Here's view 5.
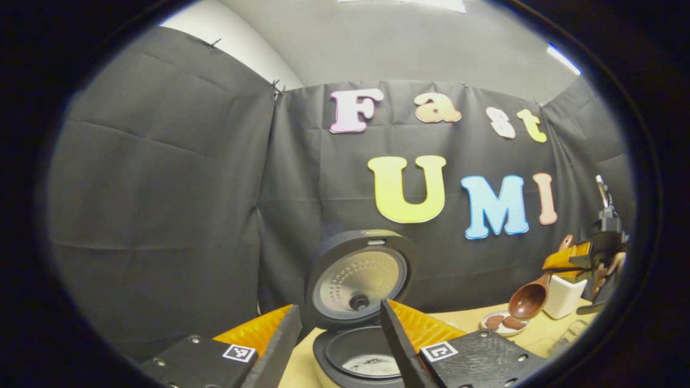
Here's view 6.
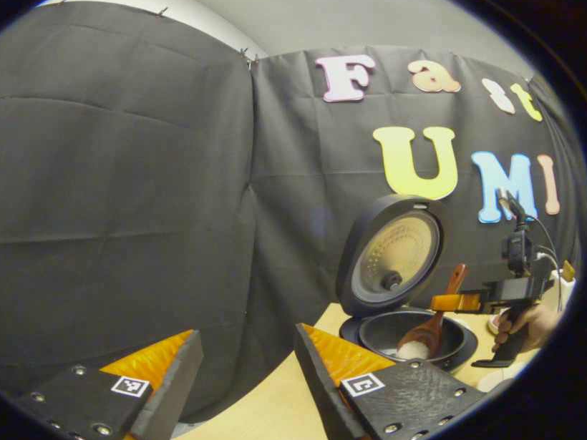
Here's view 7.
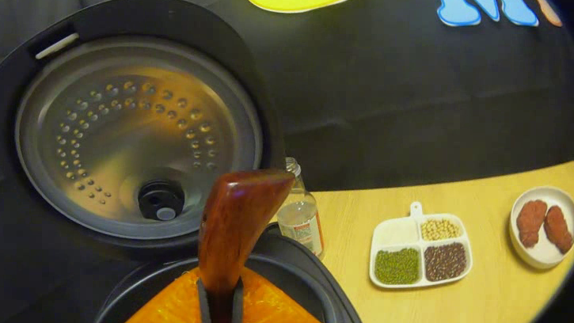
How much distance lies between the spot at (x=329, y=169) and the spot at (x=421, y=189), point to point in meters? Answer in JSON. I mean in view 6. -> {"result_m": 0.385}
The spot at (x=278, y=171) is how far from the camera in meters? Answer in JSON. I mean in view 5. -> {"result_m": 0.958}
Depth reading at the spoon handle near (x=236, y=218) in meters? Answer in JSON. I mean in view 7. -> {"result_m": 0.087}
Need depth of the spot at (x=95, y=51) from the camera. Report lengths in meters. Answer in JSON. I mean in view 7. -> {"result_m": 0.088}
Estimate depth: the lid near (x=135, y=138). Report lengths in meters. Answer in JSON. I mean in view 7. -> {"result_m": 0.138}
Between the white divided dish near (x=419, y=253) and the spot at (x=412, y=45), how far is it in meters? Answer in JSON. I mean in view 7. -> {"result_m": 0.462}
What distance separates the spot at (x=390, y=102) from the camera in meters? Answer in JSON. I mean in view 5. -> {"result_m": 1.002}
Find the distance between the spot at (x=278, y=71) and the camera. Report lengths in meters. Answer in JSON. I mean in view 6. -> {"result_m": 1.011}
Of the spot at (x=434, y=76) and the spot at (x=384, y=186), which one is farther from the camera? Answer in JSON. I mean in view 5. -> {"result": "spot at (x=434, y=76)"}
